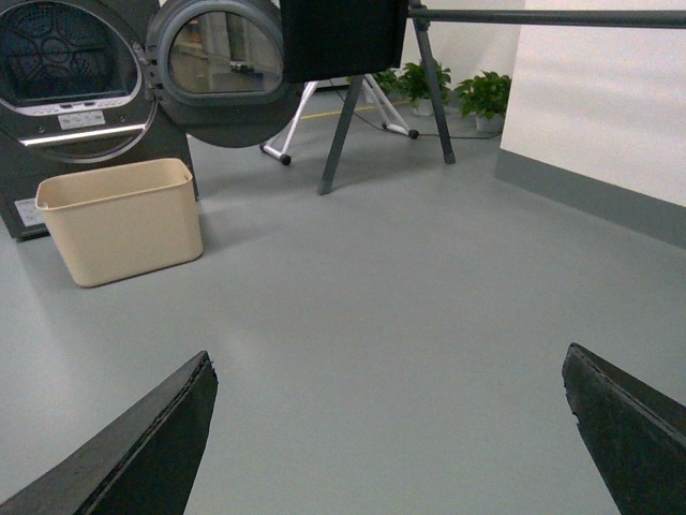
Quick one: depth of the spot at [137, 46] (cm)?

Looks like 130.8 cm.

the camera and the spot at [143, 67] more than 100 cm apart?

yes

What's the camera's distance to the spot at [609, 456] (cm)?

Approximately 8.5 cm.

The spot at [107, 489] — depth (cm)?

6.3 cm or so.

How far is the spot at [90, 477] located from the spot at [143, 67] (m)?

roughly 1.538 m

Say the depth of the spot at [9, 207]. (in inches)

I'd estimate 51.2 in.

